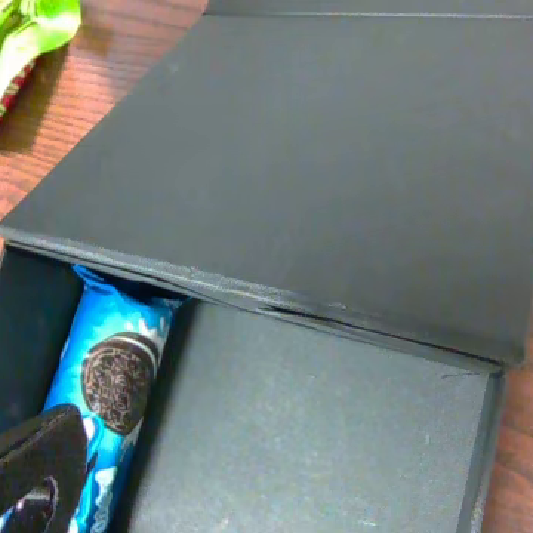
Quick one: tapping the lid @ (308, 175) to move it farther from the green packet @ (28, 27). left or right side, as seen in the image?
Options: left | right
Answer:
left
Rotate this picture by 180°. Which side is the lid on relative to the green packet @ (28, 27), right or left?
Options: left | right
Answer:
left
